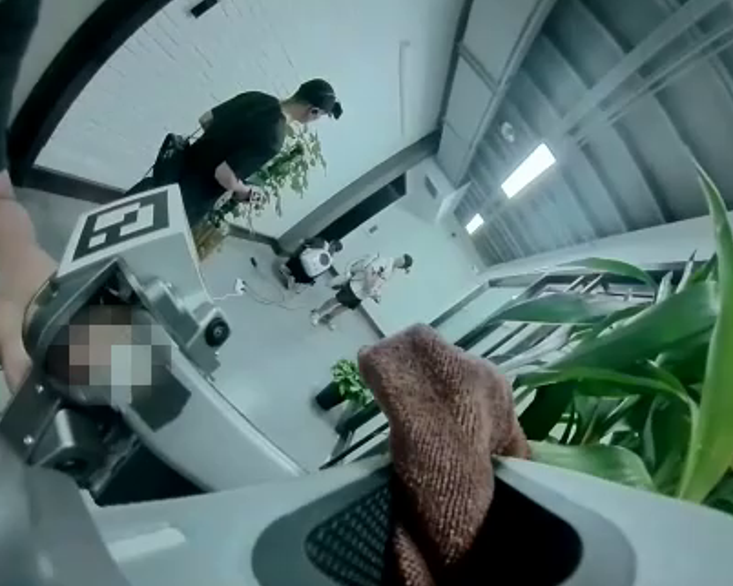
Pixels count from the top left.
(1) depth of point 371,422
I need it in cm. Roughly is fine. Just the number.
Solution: 249
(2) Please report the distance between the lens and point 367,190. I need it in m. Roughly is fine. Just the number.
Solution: 4.28
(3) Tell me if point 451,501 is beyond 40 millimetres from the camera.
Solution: yes
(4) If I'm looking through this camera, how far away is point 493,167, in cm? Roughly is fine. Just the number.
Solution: 341
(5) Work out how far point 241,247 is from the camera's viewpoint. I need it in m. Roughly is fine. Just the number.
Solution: 3.50
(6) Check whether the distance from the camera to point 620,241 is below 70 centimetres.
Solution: no
